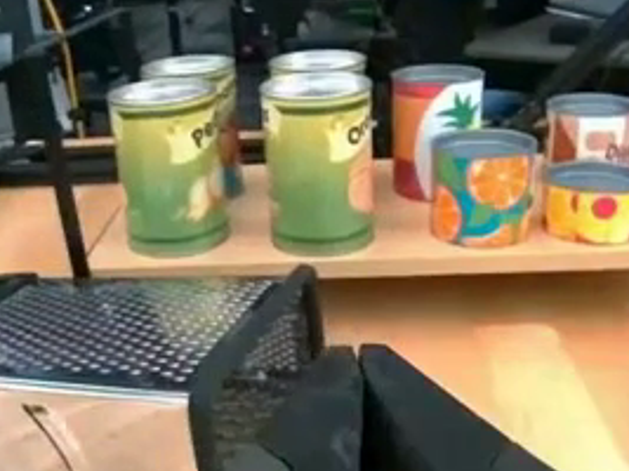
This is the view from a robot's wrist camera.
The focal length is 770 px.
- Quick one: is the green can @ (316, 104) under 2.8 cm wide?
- no
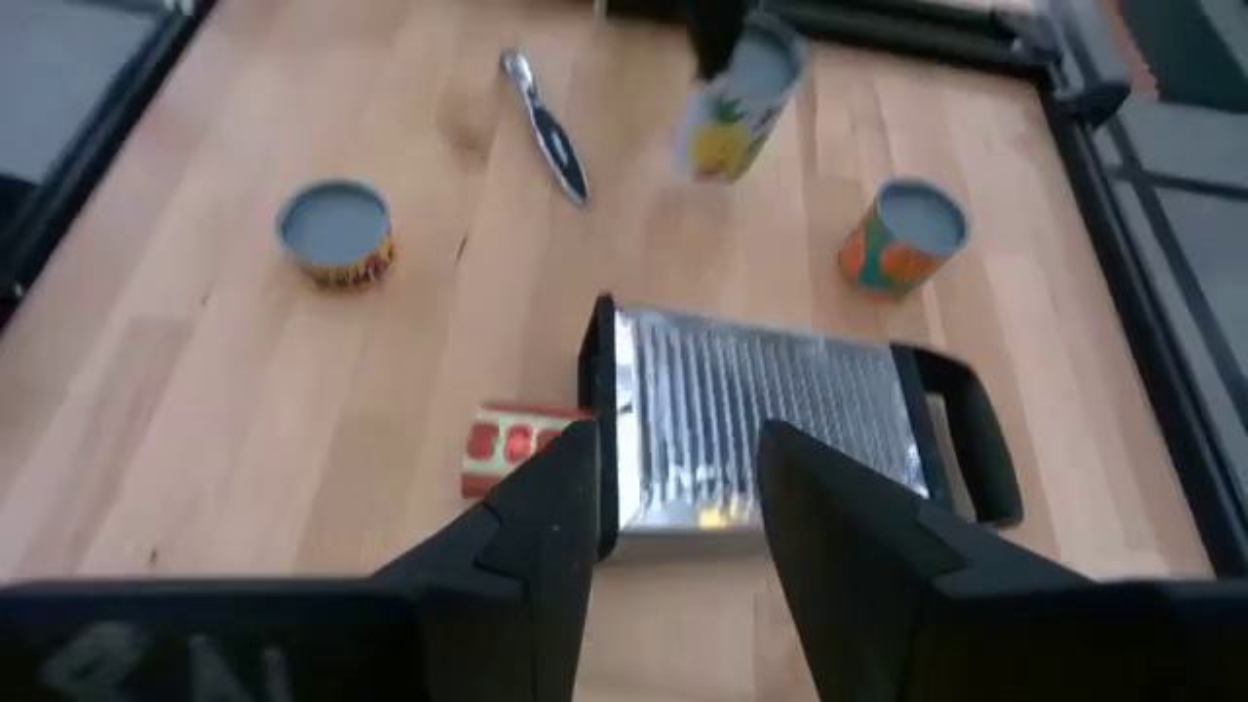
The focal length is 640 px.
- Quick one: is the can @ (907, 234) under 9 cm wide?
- yes
